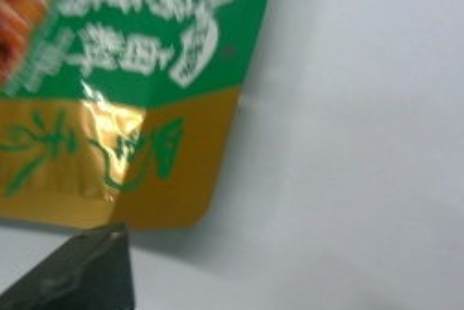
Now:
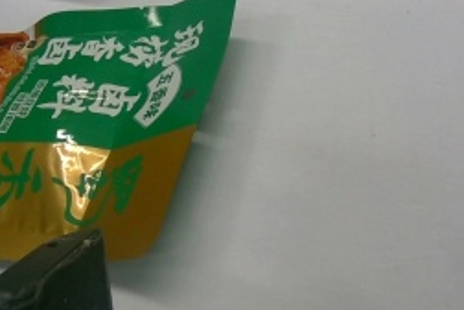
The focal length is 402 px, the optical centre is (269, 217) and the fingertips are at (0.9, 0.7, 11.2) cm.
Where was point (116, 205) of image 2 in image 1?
[159, 170]
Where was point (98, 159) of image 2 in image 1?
[134, 121]
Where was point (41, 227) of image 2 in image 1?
[80, 191]
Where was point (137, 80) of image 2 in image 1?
[169, 35]
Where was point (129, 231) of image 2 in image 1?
[176, 198]
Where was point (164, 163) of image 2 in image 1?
[208, 127]
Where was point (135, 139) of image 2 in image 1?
[172, 99]
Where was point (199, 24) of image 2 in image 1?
out of view
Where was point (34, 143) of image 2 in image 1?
[65, 101]
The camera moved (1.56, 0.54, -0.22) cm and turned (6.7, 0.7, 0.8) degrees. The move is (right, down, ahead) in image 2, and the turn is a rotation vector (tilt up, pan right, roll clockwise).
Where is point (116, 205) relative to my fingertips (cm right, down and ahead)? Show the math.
In image 1: (159, 170)
Lens distortion: small
With the camera's turn undone = (159, 170) rotated by (-6.7, -0.7, -0.8) degrees = (154, 219)
Disparity in x = 154 - 116 = 38 px
Pixels from centre = 154 - 269 = -115 px
Depth = (focal length * move right - pixels from centre * move ahead) / disparity = (402 * 1.56 - (-115) * (-0.22)) / 38 = (627.12 - 25.3) / 38 = 601.82 / 38 = 15.8 cm
Right of the camera = (x - centre x) * depth / focal length = (116 - 269) * 15.8 / 402 = -6.0 cm
Down from the camera = (y - centre y) * depth / focal length = (205 - 217) * 15.8 / 402 = -0.5 cm
From the fingertips = (right, down, depth) - fingertips = (-6.0, -0.5, 15.8) - (0.9, 0.7, 11.2) = (-6.9, -1.2, 4.6) cm
Is that point where the fingertips would close? no
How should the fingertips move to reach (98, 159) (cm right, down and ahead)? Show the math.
In image 1: (134, 121)
Lens distortion: small
With the camera's turn undone = (134, 121) rotated by (-6.7, -0.7, -0.8) degrees = (130, 171)
Disparity in x = 130 - 98 = 32 px
Pixels from centre = 130 - 269 = -139 px
Depth = (focal length * move right - pixels from centre * move ahead) / disparity = (402 * 1.56 - (-139) * (-0.22)) / 32 = (627.12 - 30.58) / 32 = 596.54 / 32 = 18.6 cm
Right of the camera = (x - centre x) * depth / focal length = (98 - 269) * 18.6 / 402 = -7.9 cm
Down from the camera = (y - centre y) * depth / focal length = (159 - 217) * 18.6 / 402 = -2.7 cm
From the fingertips = (right, down, depth) - fingertips = (-7.9, -2.7, 18.6) - (0.9, 0.7, 11.2) = (-8.8, -3.4, 7.4) cm
Is that point where the fingertips would close? no
